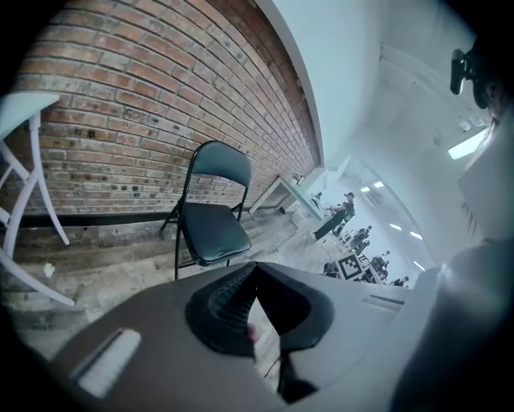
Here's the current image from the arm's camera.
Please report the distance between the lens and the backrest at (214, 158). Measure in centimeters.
The backrest at (214, 158) sits about 57.6 cm away.
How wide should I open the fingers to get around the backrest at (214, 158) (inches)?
Probably around 7.0 in.
